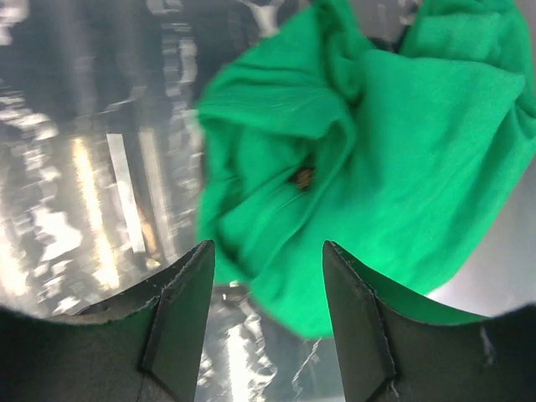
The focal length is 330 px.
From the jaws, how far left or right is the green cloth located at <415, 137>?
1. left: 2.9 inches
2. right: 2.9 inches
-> 2
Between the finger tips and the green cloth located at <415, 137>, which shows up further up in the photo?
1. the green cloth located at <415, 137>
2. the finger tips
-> 1
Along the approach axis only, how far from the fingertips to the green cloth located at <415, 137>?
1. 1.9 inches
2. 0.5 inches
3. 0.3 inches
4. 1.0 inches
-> 1
